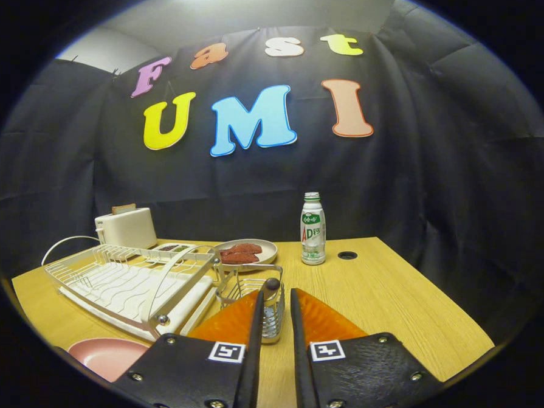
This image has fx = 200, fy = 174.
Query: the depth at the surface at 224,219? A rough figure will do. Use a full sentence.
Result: The surface at 224,219 appears at a camera distance of 74 centimeters.
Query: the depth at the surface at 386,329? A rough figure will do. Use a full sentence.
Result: The surface at 386,329 appears at a camera distance of 18 centimeters.
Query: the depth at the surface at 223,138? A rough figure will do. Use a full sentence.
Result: The surface at 223,138 appears at a camera distance of 72 centimeters.
